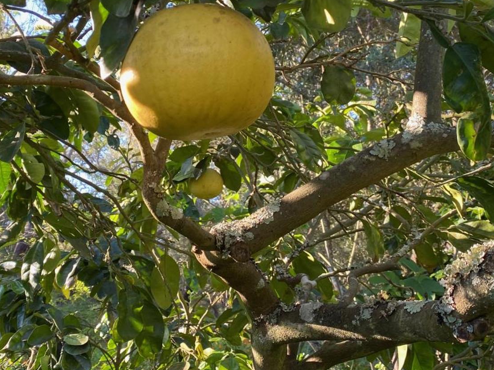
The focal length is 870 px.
Question: The ripe yellow citrus fruit at (196, 73) is how far from the camera (cm)?
Answer: Looks like 75.7 centimeters.

Question: please estimate depth for the spot at pixel (176, 57)
[cm]
Answer: Approximately 75.8 centimeters.

Question: Could you estimate how far the spot at pixel (210, 82) is from the camera (cm)?
Answer: The spot at pixel (210, 82) sits about 76.1 centimeters away.

Question: Tell me the distance between the camera and the spot at pixel (250, 61). [cm]
Answer: Somewhere near 78.2 centimeters.

Question: need distance the ripe yellow citrus fruit at (196, 73) to the spot at pixel (210, 82)
[cm]
Answer: About 1.5 centimeters, straight-line.

Question: What's the distance to the spot at pixel (209, 82) from the camera position (cm)?
Answer: Depth: 76.1 centimeters.

Question: What distance is there between the spot at pixel (209, 82) and the spot at pixel (176, 57) (cm)?
Answer: My estimate is 3.6 centimeters.

